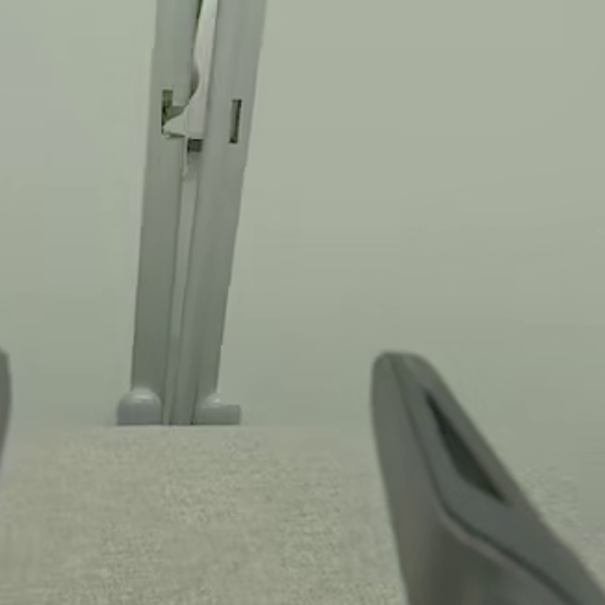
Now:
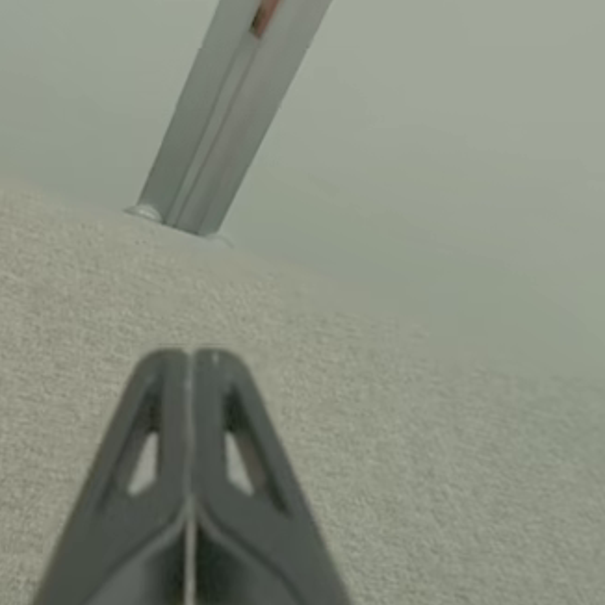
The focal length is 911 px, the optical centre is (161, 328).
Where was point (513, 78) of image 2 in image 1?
[447, 158]
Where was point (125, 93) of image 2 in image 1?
[83, 288]
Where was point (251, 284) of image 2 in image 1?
[222, 468]
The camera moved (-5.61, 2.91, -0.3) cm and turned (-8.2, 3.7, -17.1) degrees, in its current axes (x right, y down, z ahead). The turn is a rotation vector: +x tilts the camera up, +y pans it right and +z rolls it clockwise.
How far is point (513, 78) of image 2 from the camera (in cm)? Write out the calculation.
Match in image 1: (447, 158)
Lens distortion: small
Corrected for the turn = (447, 158) rotated by (8.2, -3.7, 17.1) degrees = (449, 111)
Shift in x = 449 − 513 = -64 px
Pixels from centre = 449 − 161 = 288 px
Depth = (focal length × move right − pixels from centre × move ahead) ÷ shift = (911 × (-5.61) − 288 × (-0.3)) ÷ (-64) = (-5110.71 − (-86.4)) ÷ (-64) = -5024.31 ÷ (-64) = 78.5 cm
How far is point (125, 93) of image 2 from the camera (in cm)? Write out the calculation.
Match in image 1: (83, 288)
Lens distortion: small
Corrected for the turn = (83, 288) rotated by (8.2, -3.7, 17.1) degrees = (57, 126)
Shift in x = 57 − 125 = -68 px
Pixels from centre = 57 − 161 = -104 px
Depth = (focal length × move right − pixels from centre × move ahead) ÷ shift = (911 × (-5.61) − (-104) × (-0.3)) ÷ (-68) = (-5110.71 − 31.2) ÷ (-68) = -5141.91 ÷ (-68) = 75.6 cm
